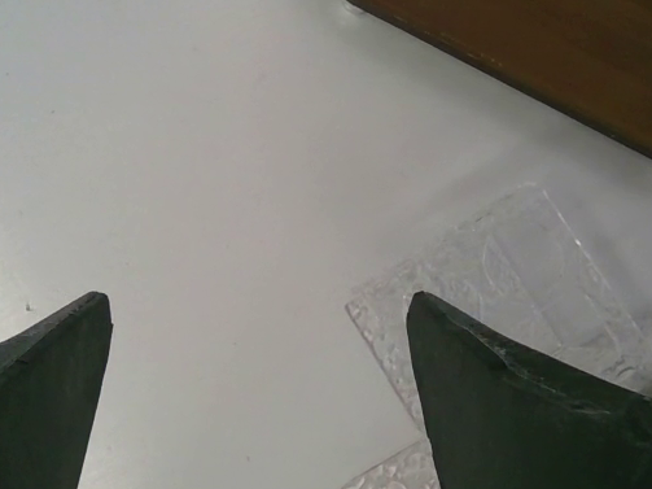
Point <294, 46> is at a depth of 0.346 meters.
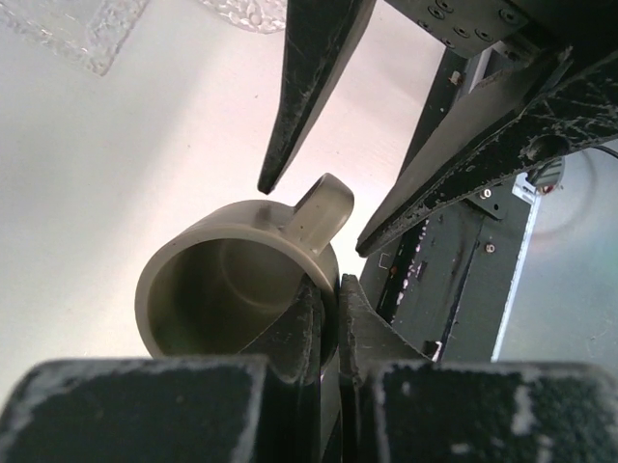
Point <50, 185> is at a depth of 0.266 meters.
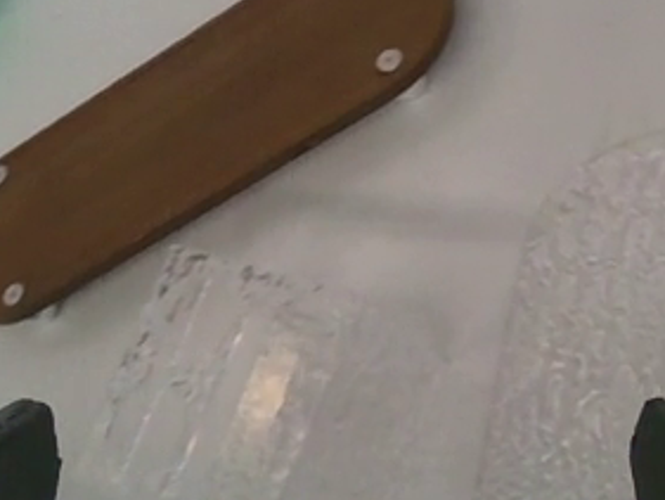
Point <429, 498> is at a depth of 0.405 meters.
